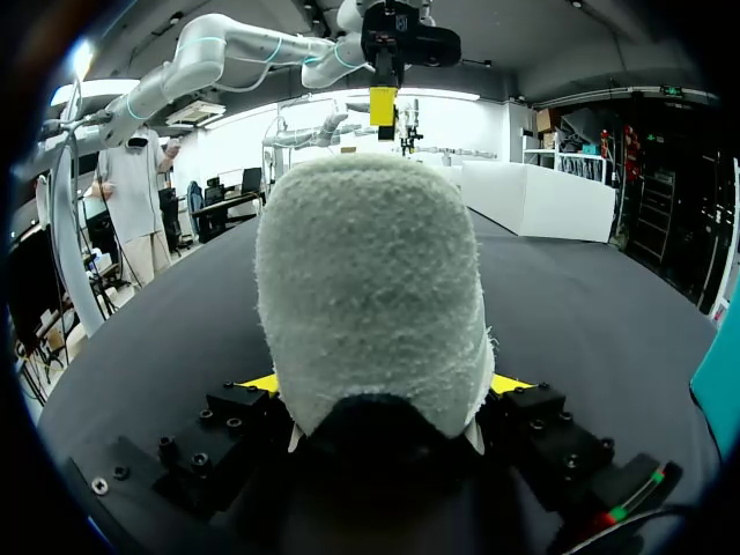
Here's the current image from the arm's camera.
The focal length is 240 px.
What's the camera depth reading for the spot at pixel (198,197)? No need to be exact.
7 ft
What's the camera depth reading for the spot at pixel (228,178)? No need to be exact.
13 ft
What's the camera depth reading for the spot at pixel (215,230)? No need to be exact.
8 ft
